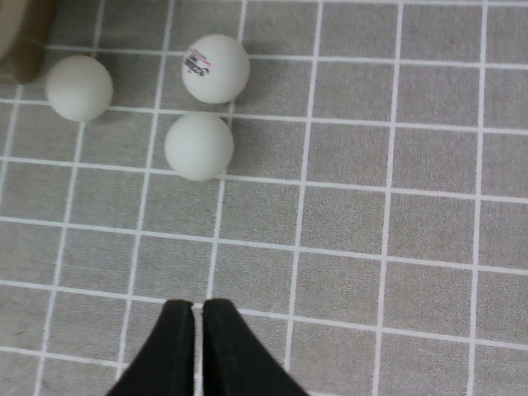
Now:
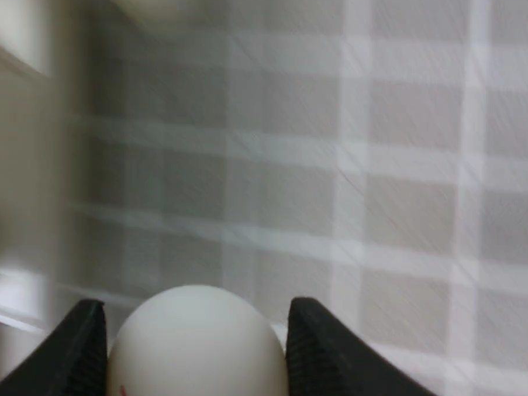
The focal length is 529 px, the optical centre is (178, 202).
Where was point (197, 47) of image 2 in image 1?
out of view
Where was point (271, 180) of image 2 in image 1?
out of view
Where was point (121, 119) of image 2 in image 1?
out of view
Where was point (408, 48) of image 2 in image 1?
out of view
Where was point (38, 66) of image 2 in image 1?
out of view
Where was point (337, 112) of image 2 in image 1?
out of view
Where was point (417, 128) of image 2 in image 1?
out of view
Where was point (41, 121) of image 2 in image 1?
out of view
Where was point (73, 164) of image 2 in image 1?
out of view
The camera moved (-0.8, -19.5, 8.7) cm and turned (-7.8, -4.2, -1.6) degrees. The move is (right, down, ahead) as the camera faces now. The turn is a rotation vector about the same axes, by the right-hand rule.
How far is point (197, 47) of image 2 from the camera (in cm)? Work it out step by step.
In image 1: out of view, so can't triangulate
Estimated depth ≈ 24.2 cm
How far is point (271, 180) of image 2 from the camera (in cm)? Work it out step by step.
In image 1: out of view, so can't triangulate
Estimated depth ≈ 24.2 cm
